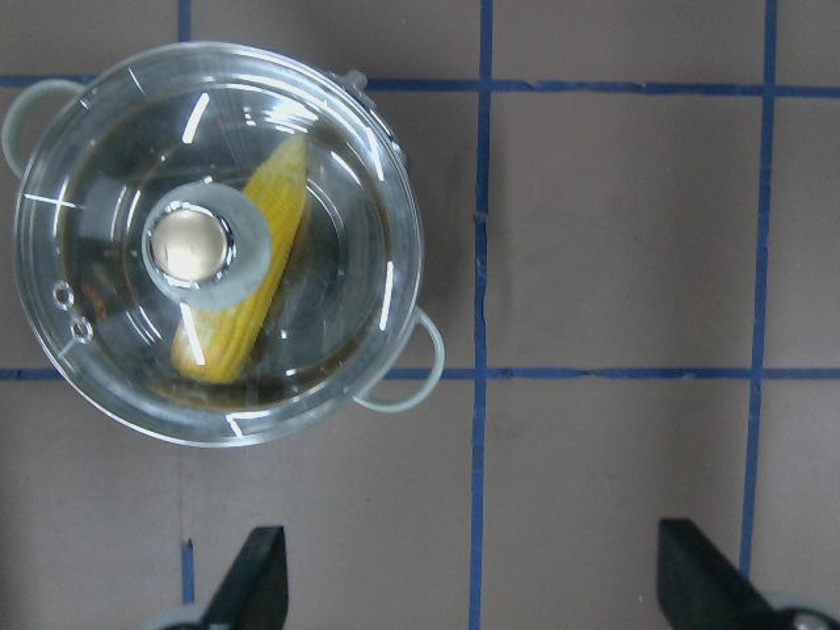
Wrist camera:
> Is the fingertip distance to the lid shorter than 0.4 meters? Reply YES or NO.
YES.
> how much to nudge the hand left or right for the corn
0.154 meters left.
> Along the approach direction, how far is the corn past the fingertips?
About 0.254 meters.
